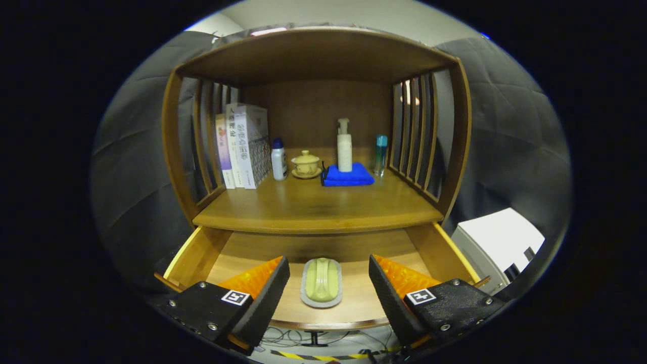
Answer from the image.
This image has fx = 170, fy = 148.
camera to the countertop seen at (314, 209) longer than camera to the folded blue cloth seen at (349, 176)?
No
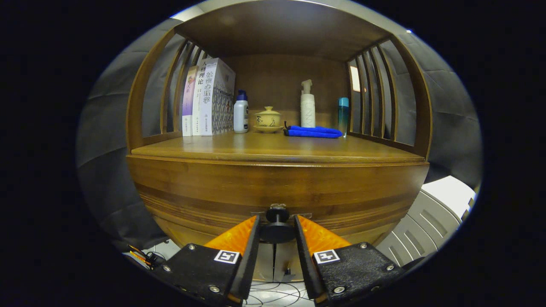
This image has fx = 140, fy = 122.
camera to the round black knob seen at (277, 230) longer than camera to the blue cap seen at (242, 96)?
No
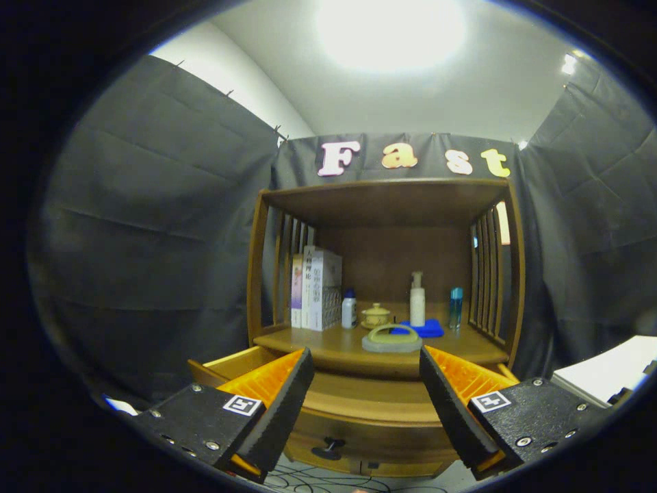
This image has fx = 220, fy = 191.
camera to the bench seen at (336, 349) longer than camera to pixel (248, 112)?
No
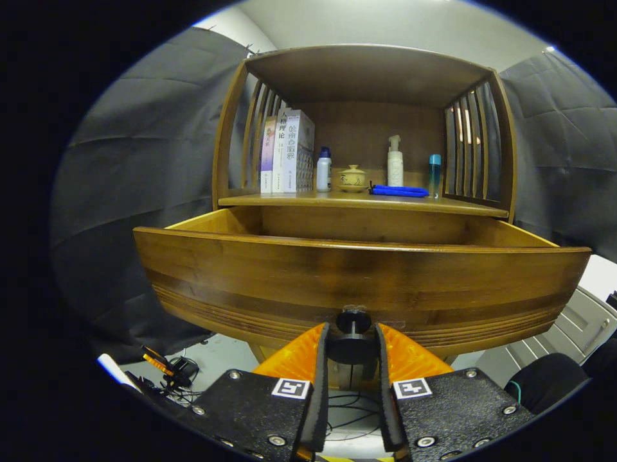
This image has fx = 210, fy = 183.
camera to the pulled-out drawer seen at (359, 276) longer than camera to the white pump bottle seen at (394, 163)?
No
